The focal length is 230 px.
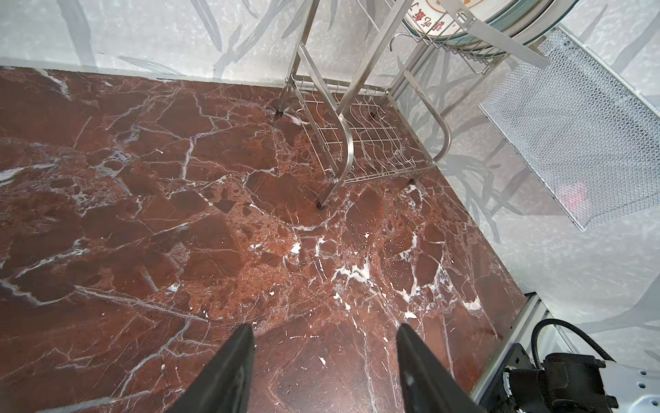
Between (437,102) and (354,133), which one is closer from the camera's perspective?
(354,133)

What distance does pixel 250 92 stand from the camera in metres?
0.516

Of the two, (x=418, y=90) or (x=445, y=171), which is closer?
(x=418, y=90)

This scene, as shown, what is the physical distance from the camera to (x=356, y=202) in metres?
0.506

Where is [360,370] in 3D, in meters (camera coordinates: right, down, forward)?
(0.048, 0.230, 0.344)

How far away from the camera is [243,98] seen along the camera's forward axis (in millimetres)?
498

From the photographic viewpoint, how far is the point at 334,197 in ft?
1.589

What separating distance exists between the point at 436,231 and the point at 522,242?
291 mm

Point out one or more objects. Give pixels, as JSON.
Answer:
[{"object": "white mesh basket", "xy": [578, 125]}]

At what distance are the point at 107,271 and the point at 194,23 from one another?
1.341 feet

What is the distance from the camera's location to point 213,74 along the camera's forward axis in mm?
505

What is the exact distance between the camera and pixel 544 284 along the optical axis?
637 millimetres

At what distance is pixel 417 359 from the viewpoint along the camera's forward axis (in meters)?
0.075

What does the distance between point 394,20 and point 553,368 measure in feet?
1.822

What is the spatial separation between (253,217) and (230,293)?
0.379 ft

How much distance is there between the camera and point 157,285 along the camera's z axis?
0.930 ft

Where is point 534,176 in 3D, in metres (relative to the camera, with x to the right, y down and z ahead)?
(0.550, -0.072, 0.618)

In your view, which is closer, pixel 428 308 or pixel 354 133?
pixel 428 308
